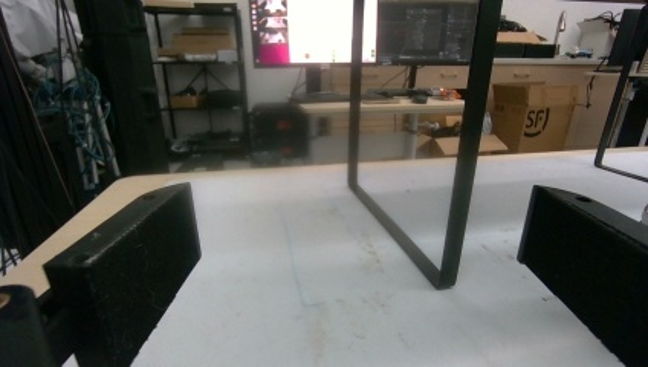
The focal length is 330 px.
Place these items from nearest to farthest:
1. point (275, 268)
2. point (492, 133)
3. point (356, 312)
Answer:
point (356, 312), point (275, 268), point (492, 133)

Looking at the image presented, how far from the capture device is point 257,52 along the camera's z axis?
5.050 feet

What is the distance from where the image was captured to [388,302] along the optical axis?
0.202 meters

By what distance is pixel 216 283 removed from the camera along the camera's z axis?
0.220m

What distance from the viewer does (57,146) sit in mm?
1522

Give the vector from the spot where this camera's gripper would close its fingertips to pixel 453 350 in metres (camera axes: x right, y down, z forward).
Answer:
(0.056, 0.077, 0.054)

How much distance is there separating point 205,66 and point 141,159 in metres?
1.216

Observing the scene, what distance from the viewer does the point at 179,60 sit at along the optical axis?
102.81 inches

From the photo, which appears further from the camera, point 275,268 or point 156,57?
point 156,57

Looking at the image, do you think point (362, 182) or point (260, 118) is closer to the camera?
point (362, 182)

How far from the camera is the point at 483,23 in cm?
15.6

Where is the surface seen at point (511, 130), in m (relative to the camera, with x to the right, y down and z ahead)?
(1.342, -0.387, 2.378)

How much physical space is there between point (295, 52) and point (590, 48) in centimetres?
294.3

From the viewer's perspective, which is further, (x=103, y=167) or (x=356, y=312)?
(x=103, y=167)

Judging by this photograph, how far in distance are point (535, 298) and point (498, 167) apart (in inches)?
11.40

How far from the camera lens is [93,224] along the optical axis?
32.1 centimetres

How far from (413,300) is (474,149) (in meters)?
0.097

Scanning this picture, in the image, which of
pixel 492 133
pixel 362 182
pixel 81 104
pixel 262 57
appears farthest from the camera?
pixel 492 133

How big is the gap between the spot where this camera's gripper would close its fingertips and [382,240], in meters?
0.163

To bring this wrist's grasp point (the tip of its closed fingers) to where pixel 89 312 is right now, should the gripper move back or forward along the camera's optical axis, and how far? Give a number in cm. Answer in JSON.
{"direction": "back", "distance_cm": 5.8}

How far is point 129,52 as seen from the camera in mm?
1891

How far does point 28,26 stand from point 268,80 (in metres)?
1.606

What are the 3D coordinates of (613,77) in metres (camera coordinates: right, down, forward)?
(2.209, -0.821, 2.521)

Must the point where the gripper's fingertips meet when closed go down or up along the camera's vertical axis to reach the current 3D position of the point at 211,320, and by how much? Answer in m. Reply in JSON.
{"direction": "down", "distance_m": 0.070}

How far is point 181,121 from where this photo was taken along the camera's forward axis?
2943mm

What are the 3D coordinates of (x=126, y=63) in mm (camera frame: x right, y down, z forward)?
(-1147, -699, 1903)

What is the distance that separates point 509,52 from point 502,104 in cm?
54.0
